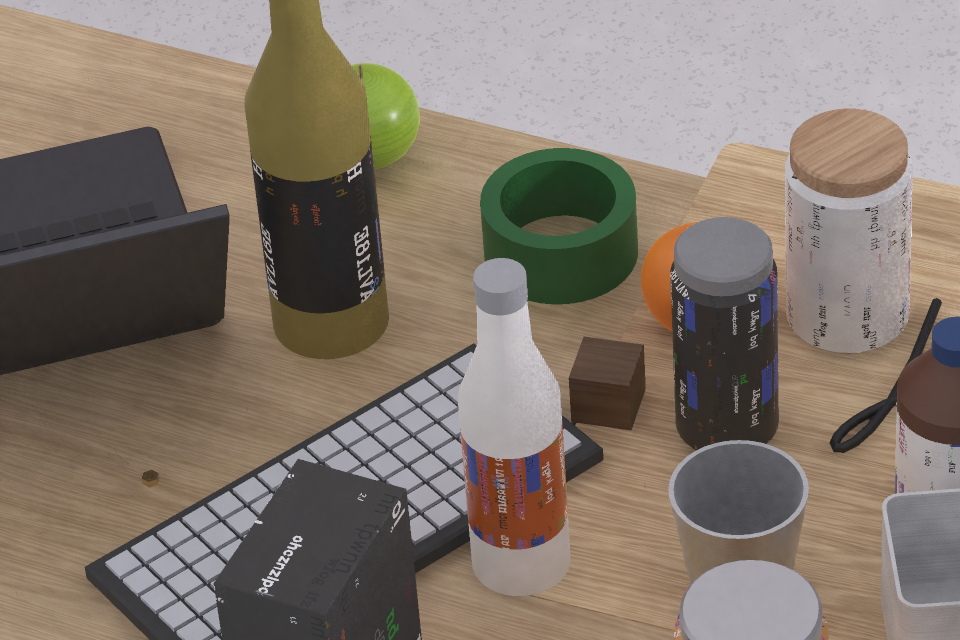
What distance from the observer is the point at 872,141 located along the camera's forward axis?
2.361 meters

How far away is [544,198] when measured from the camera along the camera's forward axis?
254.0 centimetres

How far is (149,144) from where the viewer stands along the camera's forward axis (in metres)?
2.615

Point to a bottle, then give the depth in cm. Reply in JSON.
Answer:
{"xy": [512, 444], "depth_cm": 220.7}

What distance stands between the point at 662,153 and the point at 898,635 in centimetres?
142.9

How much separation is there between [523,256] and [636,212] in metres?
0.087

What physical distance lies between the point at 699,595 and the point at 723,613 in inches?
0.76

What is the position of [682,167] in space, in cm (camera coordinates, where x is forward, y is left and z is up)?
(355.5, -18.9, 14.2)

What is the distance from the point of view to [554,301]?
248.5 cm

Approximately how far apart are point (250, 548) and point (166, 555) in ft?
0.688

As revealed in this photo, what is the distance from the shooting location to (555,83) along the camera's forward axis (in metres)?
3.659

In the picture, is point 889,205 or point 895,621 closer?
point 895,621

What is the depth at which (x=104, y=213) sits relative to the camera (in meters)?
2.562

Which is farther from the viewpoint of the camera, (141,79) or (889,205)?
(141,79)

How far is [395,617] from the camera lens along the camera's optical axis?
2.174 meters

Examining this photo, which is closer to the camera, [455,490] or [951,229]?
[455,490]

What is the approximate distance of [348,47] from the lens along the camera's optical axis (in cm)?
372.0

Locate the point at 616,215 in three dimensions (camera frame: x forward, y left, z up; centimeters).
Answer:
(247.5, -8.9, 6.8)
